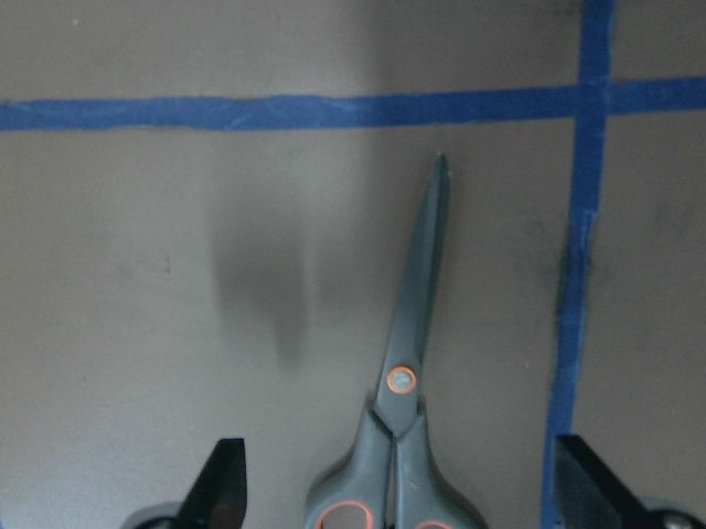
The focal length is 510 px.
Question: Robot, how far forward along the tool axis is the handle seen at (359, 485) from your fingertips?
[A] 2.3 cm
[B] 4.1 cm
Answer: B

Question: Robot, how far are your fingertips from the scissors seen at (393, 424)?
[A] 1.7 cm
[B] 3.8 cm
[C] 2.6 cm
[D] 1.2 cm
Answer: B

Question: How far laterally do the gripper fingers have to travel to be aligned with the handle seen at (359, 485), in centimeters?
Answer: left: 1.1 cm

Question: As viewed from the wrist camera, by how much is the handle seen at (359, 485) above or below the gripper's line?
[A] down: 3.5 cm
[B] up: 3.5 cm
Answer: A

